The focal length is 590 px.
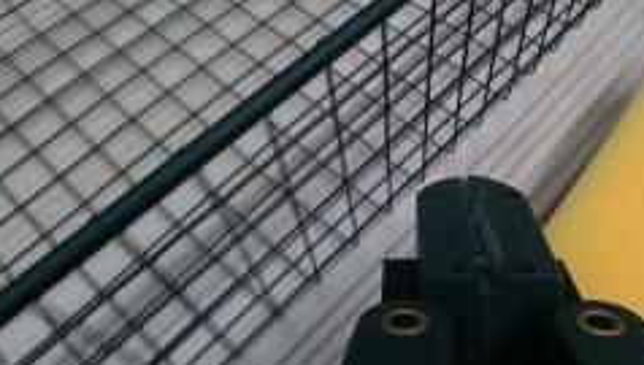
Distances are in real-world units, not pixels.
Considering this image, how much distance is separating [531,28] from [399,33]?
1.77 inches

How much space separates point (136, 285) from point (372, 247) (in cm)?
6.2

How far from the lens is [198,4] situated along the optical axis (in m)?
0.211

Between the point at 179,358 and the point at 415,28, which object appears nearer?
the point at 179,358

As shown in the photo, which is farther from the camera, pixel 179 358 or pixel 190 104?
pixel 190 104

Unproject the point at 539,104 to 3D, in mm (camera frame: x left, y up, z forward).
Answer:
(-68, 25, 175)

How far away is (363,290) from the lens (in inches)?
6.01

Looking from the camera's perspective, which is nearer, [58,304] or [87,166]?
[58,304]

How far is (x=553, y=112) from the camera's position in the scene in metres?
0.173

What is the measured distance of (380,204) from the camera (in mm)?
165

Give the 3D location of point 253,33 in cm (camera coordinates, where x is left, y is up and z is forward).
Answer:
(2.2, 4.9, 20.1)

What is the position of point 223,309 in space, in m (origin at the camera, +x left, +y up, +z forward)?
(0.024, -0.033, 0.156)

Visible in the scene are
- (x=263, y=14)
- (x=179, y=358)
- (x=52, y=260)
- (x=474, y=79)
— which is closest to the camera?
(x=52, y=260)

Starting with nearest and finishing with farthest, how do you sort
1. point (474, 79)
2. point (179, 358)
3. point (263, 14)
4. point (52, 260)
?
point (52, 260)
point (179, 358)
point (474, 79)
point (263, 14)

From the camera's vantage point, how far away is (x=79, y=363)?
0.154m

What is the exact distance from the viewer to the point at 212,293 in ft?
0.519

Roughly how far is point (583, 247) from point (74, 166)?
0.143m

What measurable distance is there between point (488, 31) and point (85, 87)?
131mm

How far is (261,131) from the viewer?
181 millimetres

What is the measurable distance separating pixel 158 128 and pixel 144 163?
0.041ft

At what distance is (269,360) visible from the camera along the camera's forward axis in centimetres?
14.8

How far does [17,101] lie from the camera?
0.199m

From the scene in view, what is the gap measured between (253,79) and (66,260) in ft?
0.401
